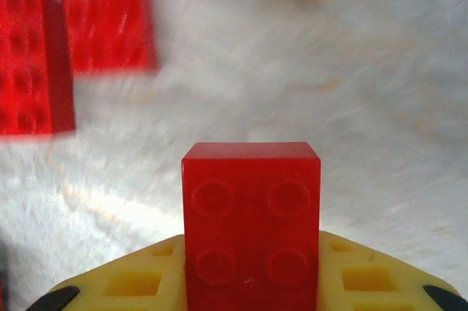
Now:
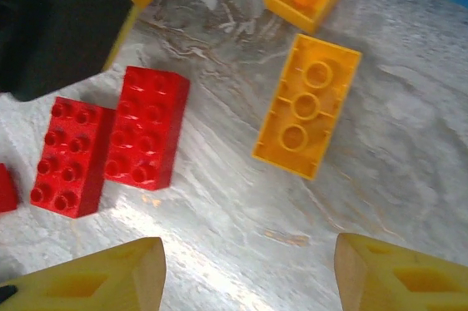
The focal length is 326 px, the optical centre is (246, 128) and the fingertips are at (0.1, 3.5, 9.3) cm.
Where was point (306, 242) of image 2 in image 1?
[337, 85]
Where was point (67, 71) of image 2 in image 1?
out of view
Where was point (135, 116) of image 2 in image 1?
out of view
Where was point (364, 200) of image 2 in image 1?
[384, 20]
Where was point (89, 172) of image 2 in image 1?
[50, 76]
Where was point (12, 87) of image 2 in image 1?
out of view
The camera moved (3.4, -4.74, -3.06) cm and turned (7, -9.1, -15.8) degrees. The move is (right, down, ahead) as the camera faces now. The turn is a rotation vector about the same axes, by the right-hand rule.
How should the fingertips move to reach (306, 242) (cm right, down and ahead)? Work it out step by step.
Same point in image 1: (337, 85)
Lens distortion: small
Without the rotation = (337, 85) rotated by (-7, 9.1, 15.8) degrees = (398, 158)
Shift in x = 398 − 306 = 92 px
Pixels from centre = 398 − 246 = 152 px
Depth = (focal length × move right − pixels from centre × move ahead) / shift = (326 × 3.4 − 152 × (-3.06)) / 92 = (1108.4 − (-465.12)) / 92 = 1573.52 / 92 = 17.1 cm
Right of the camera = (x − centre x) × depth / focal length = (306 − 246) × 17.1 / 326 = 3.1 cm
Down from the camera = (y − centre y) × depth / focal length = (242 − 128) × 17.1 / 326 = 6.0 cm
Offset = (right, down, depth) − fingertips = (3.1, 6.0, 17.1) − (0.1, 3.5, 9.3) = (3.0, 2.5, 7.8) cm
If I closed now, would that point be between the fingertips? no
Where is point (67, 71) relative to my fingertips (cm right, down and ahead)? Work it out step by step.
Same point in image 1: out of view, so can't triangulate
Estimated depth ≈ 12.5 cm
Right of the camera = (x − centre x) × depth / focal length = (67 − 246) × 12.5 / 326 = -6.9 cm
Down from the camera = (y − centre y) × depth / focal length = (71 − 128) × 12.5 / 326 = -2.2 cm
Offset = (right, down, depth) − fingertips = (-6.9, -2.2, 12.5) − (0.1, 3.5, 9.3) = (-7.0, -5.7, 3.2) cm
If I closed now, would that point be between the fingertips? no
